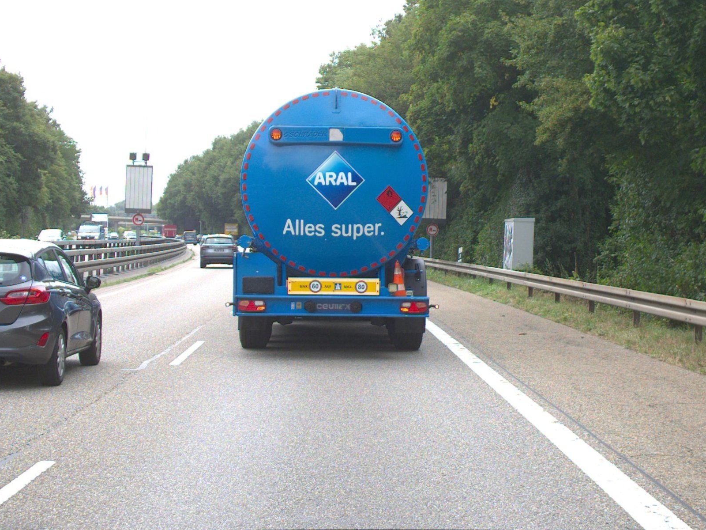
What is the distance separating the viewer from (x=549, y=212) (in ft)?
163

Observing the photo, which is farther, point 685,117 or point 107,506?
point 685,117

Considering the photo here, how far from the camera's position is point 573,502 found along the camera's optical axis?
8.78m

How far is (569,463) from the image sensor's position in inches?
411

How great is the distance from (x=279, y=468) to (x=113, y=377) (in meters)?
6.67

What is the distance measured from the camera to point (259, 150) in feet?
60.4

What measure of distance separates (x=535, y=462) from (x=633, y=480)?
92 cm

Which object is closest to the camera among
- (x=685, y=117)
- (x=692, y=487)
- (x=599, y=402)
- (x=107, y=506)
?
(x=107, y=506)

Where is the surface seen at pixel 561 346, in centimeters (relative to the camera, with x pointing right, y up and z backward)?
(301, -116, -2172)

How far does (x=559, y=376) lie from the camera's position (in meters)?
17.0

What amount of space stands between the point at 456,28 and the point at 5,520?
39.9 meters

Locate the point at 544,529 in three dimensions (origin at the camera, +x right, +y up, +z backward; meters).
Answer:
(1.01, -1.38, -7.92)

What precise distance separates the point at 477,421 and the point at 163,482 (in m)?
3.97

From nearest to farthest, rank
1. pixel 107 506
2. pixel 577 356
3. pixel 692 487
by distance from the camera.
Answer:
pixel 107 506 → pixel 692 487 → pixel 577 356

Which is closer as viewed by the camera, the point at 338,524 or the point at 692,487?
the point at 338,524

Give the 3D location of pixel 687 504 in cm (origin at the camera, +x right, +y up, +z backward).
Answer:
(193, -137, -872)

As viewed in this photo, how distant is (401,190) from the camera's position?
1833cm

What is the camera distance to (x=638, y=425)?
1258cm

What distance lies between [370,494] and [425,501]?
0.40m

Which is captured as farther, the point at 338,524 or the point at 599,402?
the point at 599,402

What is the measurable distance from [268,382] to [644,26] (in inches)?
578

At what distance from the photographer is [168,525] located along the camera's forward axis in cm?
798

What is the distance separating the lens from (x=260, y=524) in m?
8.15
